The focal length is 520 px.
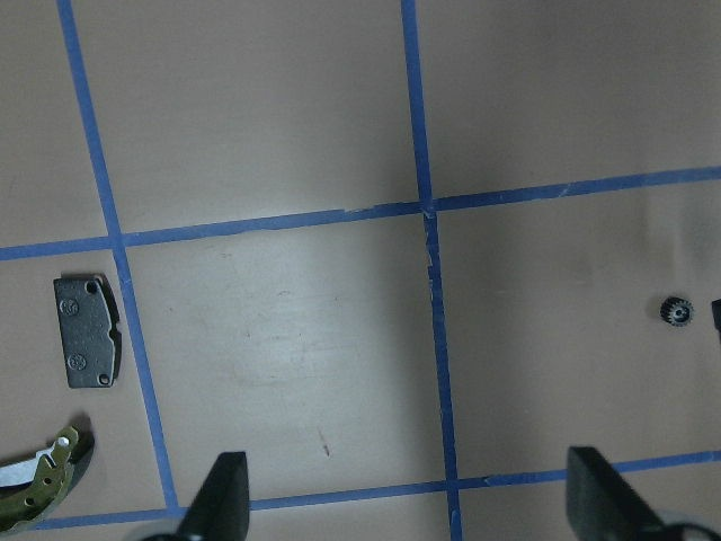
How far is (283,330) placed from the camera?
41.7cm

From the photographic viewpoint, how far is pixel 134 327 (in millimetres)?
416

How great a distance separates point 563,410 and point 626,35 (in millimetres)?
291

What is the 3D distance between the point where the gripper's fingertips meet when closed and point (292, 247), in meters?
0.263

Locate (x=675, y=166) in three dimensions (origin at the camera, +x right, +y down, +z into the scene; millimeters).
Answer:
(233, -80, 390)

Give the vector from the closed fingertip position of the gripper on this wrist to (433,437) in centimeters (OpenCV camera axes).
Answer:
(4.6, 8.1, 27.7)

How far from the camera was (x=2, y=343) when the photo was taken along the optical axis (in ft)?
1.375

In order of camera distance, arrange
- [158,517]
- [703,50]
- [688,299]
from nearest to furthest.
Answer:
[703,50], [688,299], [158,517]

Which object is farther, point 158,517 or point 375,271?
point 158,517

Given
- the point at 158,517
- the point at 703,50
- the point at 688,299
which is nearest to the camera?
the point at 703,50

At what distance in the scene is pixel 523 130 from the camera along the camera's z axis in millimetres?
385

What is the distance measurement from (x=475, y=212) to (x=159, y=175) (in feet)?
0.787

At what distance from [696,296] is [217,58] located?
16.07 inches

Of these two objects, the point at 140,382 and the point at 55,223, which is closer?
the point at 55,223

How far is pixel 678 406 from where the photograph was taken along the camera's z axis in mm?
432

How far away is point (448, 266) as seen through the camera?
40.6 centimetres

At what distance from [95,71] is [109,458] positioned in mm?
309

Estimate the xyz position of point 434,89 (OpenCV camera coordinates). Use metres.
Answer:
(0.051, -0.133, 0.379)

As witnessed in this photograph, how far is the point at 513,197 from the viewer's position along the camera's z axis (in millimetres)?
395

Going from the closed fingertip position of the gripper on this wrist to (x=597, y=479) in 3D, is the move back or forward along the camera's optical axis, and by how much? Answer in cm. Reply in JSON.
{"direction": "back", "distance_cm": 3.4}

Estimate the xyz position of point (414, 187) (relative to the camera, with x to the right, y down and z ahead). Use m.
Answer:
(0.038, -0.064, 0.393)

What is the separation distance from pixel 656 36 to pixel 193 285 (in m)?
0.388

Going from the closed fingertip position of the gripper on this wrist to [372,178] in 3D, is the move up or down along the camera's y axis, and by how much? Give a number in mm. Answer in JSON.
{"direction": "up", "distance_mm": 128}

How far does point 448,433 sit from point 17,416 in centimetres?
35.9

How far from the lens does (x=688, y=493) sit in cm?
44.9

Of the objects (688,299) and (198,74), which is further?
(688,299)

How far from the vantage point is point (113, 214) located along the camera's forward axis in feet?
1.304
